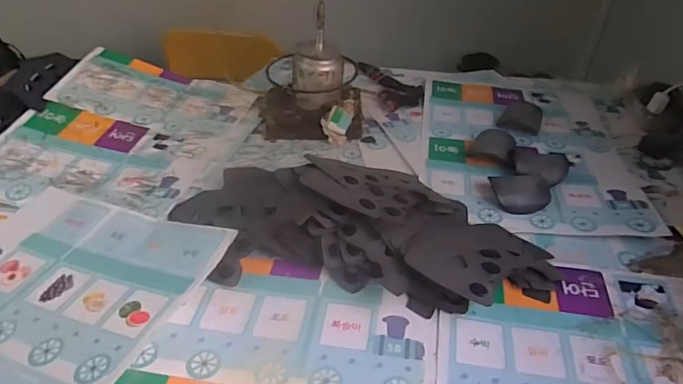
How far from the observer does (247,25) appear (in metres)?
2.26

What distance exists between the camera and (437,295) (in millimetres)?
654

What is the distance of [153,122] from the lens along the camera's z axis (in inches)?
40.45

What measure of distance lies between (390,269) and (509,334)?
17.5cm

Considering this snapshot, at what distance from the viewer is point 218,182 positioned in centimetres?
84.9

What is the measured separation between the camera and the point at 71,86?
1062mm

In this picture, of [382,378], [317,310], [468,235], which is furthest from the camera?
[468,235]

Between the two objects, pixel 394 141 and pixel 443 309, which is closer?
pixel 443 309

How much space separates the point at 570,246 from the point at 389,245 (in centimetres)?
30.4

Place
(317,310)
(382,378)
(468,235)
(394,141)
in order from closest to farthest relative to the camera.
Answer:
1. (382,378)
2. (317,310)
3. (468,235)
4. (394,141)

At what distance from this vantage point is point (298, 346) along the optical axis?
60.5cm

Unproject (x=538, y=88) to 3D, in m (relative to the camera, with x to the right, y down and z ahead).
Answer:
(0.514, -0.268, 1.266)

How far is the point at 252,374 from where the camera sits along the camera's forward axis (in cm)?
57.6

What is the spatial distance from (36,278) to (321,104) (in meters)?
0.59

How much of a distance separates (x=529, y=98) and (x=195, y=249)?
2.955 ft

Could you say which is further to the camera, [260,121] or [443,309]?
[260,121]

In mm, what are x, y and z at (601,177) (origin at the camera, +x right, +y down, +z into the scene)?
(493, -27, 916)

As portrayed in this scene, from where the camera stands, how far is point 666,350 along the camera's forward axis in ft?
2.04

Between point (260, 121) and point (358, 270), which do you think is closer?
point (358, 270)

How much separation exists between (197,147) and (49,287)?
39.0cm

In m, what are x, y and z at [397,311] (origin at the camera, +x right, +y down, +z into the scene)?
(0.076, 0.161, 0.649)

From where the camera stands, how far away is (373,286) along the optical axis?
2.238 ft

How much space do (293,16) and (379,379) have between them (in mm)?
1896
